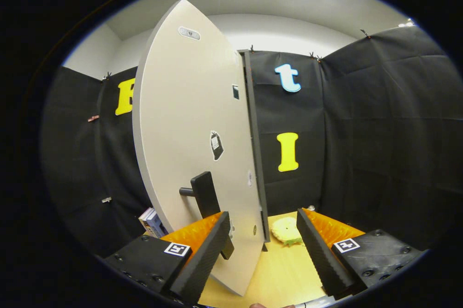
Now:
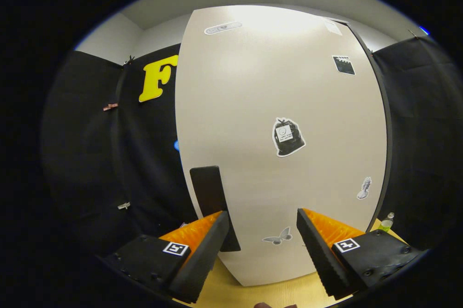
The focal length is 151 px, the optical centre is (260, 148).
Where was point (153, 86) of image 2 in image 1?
[126, 102]
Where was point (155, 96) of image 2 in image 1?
[127, 111]
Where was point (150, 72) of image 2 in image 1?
[123, 89]
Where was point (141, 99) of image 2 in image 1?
[117, 113]
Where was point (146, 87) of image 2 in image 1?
[120, 102]
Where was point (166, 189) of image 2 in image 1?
[138, 185]
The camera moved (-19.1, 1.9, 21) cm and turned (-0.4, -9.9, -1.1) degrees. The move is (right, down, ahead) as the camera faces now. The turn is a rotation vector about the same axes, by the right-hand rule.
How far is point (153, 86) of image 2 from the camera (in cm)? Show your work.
In image 1: (126, 102)
Lens distortion: too large to triangulate
Depth by eye ≈ 67.1 cm
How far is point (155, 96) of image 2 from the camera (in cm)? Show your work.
In image 1: (127, 111)
Lens distortion: too large to triangulate
Depth by eye ≈ 67.7 cm
